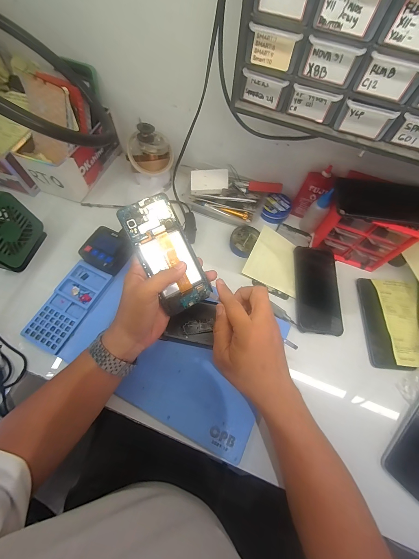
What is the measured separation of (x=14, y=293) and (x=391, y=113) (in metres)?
0.573

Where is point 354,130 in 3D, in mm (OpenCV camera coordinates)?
(156, -160, 258)

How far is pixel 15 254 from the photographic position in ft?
1.330

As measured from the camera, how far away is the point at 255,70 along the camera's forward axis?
0.249 meters

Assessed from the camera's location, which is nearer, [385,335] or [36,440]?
[36,440]

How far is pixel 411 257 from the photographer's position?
44.4 centimetres

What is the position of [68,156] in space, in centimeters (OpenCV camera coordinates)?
(-25.4, -22.2, 43.3)

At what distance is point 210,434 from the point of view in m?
0.340

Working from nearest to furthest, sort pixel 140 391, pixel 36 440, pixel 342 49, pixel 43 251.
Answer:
pixel 342 49 → pixel 36 440 → pixel 140 391 → pixel 43 251

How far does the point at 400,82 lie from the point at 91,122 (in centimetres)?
47.0

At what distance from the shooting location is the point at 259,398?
269mm

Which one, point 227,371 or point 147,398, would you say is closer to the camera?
point 227,371

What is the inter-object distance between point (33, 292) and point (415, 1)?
1.861 ft

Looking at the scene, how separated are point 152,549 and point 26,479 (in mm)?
167

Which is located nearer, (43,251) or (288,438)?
(288,438)

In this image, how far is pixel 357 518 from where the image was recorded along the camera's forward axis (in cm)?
25.8

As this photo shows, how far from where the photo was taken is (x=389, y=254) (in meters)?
0.423

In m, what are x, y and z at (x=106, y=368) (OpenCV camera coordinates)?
(-0.129, 0.112, 0.302)

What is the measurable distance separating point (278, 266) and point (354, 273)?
0.149 m

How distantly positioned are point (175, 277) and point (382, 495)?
411 mm

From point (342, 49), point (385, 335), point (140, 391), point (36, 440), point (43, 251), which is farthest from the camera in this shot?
point (43, 251)

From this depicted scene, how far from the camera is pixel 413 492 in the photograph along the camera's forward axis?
324 mm

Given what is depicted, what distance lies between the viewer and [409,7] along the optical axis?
0.181 m
